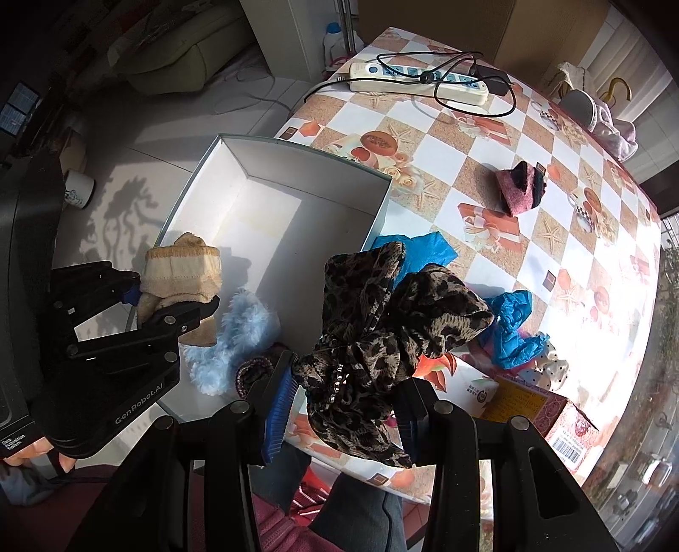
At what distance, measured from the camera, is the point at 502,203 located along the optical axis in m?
0.295

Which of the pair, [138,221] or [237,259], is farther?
[138,221]

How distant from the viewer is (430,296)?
0.103m

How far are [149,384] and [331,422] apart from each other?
85 millimetres

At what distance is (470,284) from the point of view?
0.291m

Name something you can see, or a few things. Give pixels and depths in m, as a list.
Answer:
- leopard-print bow scrunchie (381, 314): 0.109 m
- box (238, 204): 0.327 m
- checkered table (530, 178): 0.246 m

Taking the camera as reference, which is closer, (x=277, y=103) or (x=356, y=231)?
(x=356, y=231)

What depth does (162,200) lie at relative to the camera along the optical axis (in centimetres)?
100.3

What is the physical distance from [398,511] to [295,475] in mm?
198

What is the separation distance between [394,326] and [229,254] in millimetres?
281

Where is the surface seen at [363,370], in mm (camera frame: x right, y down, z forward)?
(8, 30, 94)

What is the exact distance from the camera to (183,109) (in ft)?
3.489

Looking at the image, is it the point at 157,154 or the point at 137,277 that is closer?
the point at 137,277

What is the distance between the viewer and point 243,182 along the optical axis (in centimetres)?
32.7

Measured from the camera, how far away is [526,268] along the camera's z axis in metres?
0.285

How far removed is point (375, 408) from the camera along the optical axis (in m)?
0.100

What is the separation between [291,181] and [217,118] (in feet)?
3.863

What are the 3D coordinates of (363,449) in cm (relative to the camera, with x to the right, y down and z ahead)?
(1.0, 7.6, 10.8)
